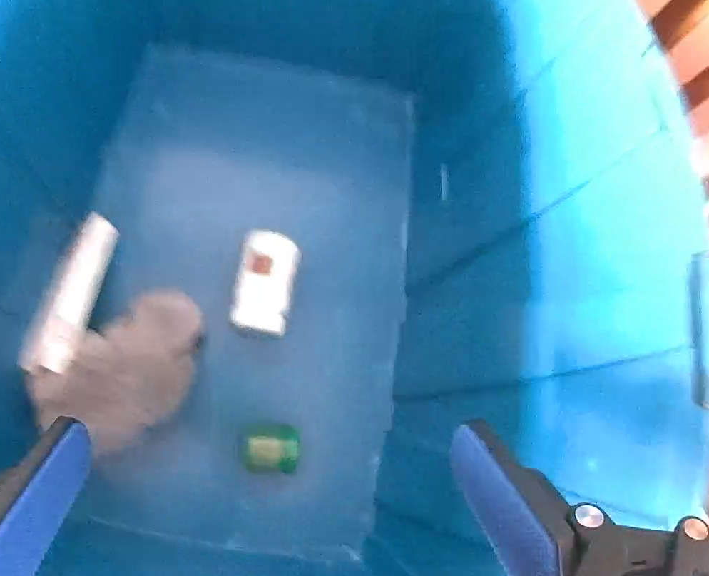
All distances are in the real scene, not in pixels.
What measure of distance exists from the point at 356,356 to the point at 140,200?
25.6 centimetres

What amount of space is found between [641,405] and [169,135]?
44.8cm

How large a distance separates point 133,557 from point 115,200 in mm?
327

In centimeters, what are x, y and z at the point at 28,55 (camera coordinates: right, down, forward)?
(-22.0, -16.9, 21.4)

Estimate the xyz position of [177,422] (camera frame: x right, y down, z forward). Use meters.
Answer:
(-0.150, 0.119, 0.348)

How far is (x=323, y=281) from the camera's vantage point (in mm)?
417

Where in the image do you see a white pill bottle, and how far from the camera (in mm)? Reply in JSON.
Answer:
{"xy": [264, 283], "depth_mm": 364}

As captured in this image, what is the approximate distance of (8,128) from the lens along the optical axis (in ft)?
0.711

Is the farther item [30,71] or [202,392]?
[202,392]

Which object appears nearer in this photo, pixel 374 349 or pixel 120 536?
pixel 120 536

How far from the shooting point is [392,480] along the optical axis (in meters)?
0.353

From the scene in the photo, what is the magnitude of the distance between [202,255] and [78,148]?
156mm

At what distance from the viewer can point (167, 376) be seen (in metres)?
0.324

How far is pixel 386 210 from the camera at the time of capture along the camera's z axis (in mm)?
451

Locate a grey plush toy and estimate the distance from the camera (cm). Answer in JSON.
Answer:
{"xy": [138, 370], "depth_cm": 30.6}

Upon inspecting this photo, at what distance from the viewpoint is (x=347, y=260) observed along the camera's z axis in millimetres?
428

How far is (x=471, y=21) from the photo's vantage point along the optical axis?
336 millimetres

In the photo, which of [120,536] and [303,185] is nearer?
[120,536]

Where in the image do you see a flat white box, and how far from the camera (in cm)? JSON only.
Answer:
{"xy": [72, 299], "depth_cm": 30.9}

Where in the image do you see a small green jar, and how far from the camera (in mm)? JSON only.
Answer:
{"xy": [270, 449], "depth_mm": 336}

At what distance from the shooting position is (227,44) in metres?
0.414
